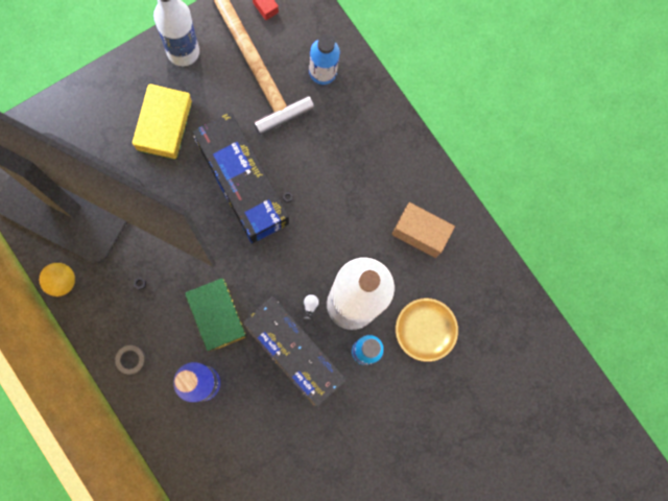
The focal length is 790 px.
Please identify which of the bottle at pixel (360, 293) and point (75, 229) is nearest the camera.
The bottle at pixel (360, 293).
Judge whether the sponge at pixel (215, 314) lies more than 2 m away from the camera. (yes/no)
No.
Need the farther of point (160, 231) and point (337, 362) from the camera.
Point (337, 362).
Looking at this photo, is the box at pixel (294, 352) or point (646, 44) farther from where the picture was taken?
Point (646, 44).
